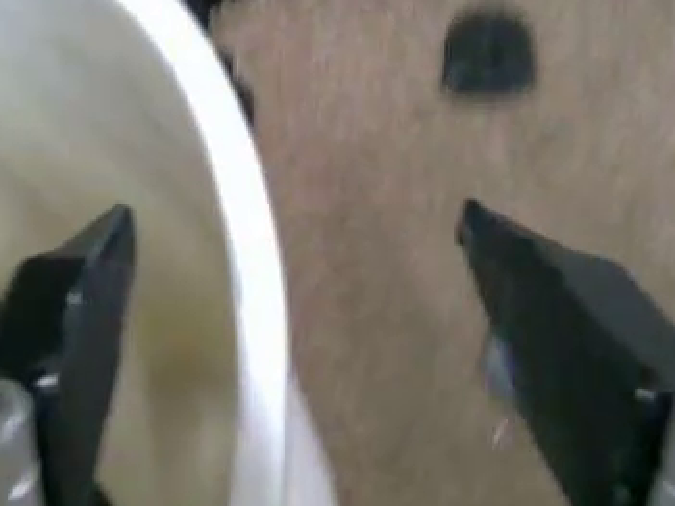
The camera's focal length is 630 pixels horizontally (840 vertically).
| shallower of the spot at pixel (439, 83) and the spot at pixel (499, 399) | the spot at pixel (499, 399) |
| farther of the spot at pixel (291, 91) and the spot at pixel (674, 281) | the spot at pixel (291, 91) |
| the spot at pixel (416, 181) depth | 17 inches |
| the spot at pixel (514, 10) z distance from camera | 18 inches |
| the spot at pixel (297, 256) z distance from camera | 17 inches |
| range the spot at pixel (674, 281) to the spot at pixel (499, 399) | 4 inches |
